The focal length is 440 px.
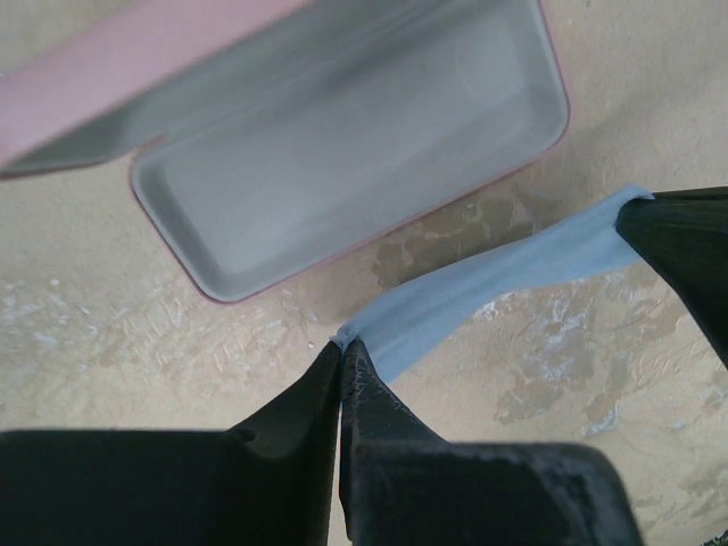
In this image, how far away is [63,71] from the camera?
86 millimetres

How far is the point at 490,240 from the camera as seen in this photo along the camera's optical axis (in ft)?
0.653

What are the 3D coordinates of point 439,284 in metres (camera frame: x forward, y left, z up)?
(0.154, -0.024, -0.003)

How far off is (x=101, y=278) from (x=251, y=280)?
6.3 cm

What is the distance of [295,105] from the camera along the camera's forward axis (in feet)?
0.553

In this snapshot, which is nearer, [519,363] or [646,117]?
[646,117]

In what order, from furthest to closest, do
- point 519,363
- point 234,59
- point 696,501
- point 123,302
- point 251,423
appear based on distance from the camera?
point 696,501 → point 519,363 → point 123,302 → point 234,59 → point 251,423

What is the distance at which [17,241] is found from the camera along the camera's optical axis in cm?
17.5

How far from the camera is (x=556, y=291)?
8.36 inches

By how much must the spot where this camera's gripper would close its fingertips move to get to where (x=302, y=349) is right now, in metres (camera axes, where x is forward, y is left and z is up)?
(0.058, 0.023, -0.009)

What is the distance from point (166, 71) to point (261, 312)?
0.124 meters

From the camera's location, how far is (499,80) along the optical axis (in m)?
0.171

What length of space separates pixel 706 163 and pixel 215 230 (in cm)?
21.9

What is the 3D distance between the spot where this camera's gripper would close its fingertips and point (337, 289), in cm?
5.4

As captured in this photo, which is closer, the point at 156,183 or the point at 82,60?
the point at 82,60

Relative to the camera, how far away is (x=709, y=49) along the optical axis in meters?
0.182

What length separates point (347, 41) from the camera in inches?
6.45

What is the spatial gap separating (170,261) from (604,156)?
192mm

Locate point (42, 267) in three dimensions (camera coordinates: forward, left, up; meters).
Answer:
(0.179, 0.134, 0.004)

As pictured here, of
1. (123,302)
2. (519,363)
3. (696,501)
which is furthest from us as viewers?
(696,501)

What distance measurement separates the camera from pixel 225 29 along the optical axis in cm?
8.7

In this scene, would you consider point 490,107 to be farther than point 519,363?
No

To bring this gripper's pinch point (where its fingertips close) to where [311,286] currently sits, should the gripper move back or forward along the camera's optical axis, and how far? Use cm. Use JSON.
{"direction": "forward", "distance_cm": 4.8}

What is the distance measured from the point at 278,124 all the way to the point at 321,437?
0.132 meters

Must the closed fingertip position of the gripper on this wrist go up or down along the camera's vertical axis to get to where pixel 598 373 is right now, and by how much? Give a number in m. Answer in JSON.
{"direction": "down", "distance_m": 0.026}

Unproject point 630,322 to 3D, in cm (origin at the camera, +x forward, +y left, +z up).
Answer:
(22.4, -13.3, -2.3)

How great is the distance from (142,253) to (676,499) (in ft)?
1.101
